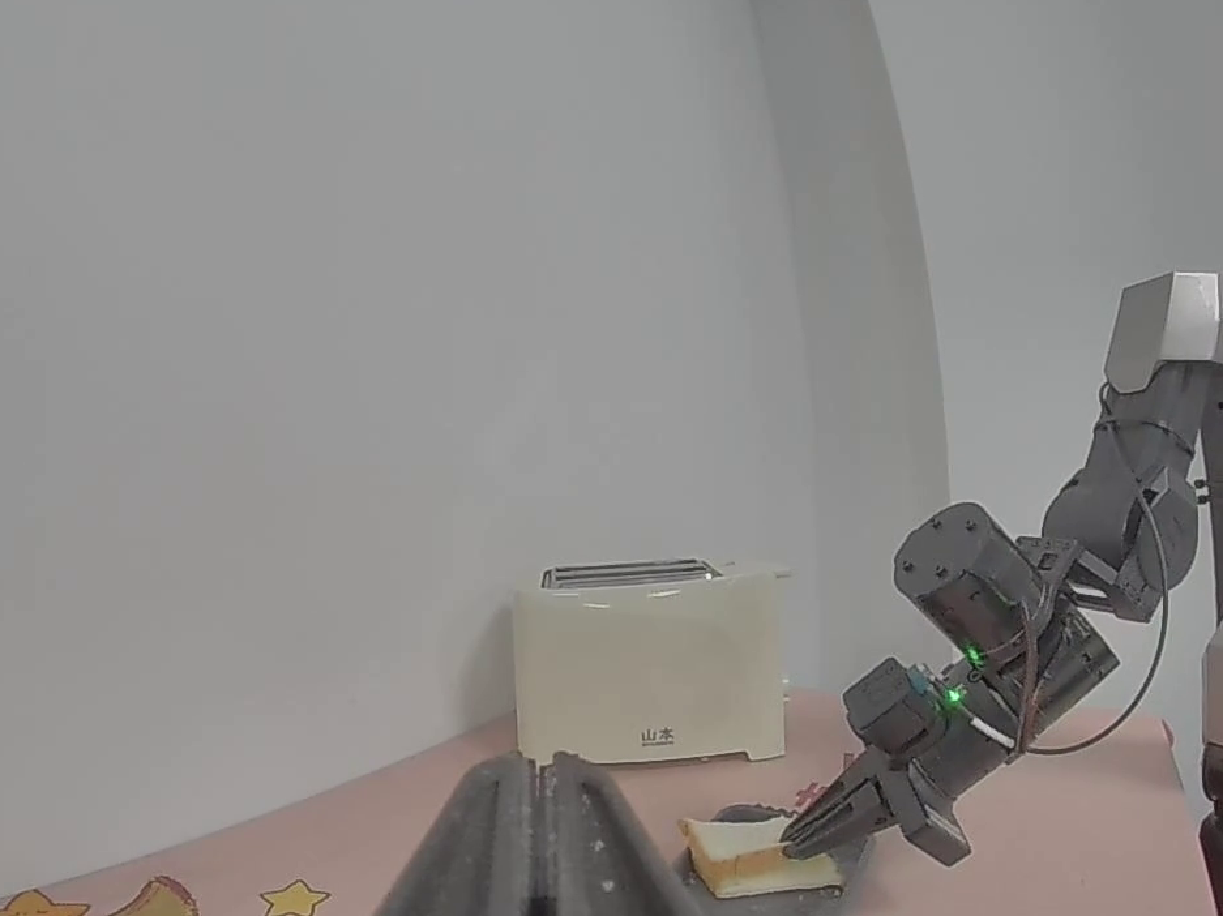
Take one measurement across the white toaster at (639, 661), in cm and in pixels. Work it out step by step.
Actual size ≈ 21.9 cm
Edge pixels: (515, 665), (781, 657)
Apparent size = √((781 - 515)² + (665 - 657)²) = 266 px
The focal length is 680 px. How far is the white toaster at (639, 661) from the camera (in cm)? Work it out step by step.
Depth = focal length · actual size / apparent size = 680 · 21.9 / 266 = 56.0 cm
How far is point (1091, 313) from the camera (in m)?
1.041
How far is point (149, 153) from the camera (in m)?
0.444
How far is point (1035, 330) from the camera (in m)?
1.106
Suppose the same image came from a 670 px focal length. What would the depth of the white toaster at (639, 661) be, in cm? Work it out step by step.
Depth = focal length · actual size / apparent size = 670 · 21.9 / 266 = 55.2 cm
